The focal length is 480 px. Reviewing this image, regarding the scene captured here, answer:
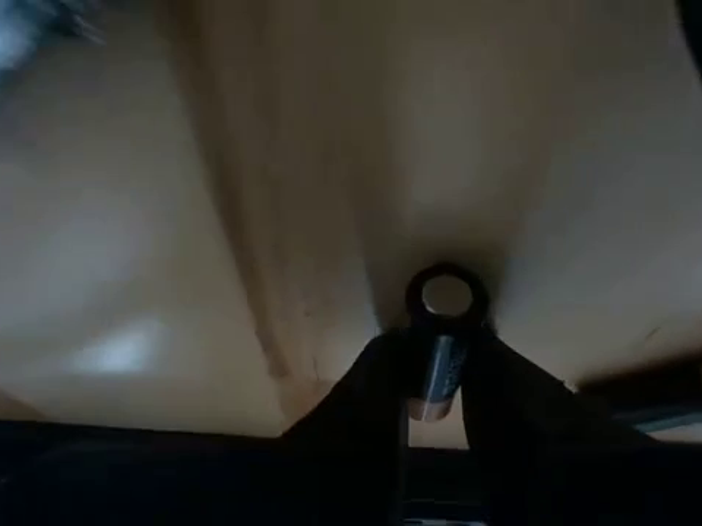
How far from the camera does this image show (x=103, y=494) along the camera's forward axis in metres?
0.04

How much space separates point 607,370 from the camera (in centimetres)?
9.2

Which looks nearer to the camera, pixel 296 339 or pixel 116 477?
pixel 116 477

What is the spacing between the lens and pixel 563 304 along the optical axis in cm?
7.7

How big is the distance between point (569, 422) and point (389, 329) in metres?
0.04

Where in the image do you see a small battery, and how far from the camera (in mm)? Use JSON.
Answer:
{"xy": [440, 298], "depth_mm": 76}

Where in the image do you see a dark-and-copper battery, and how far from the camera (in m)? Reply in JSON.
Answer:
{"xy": [693, 387], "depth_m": 0.089}

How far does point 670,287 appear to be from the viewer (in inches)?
2.72

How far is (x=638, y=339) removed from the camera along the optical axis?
0.270ft

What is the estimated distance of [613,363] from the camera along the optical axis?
0.295ft

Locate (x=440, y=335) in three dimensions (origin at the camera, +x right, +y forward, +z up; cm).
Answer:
(1.6, 8.2, -1.3)

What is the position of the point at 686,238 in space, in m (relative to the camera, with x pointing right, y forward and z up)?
(0.047, 0.062, 0.003)

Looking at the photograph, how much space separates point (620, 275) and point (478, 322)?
0.02 meters

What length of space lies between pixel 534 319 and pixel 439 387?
0.086ft

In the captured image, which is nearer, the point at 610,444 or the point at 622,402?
the point at 610,444

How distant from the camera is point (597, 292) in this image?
0.239ft

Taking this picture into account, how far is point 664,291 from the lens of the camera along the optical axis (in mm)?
70

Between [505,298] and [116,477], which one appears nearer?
[116,477]
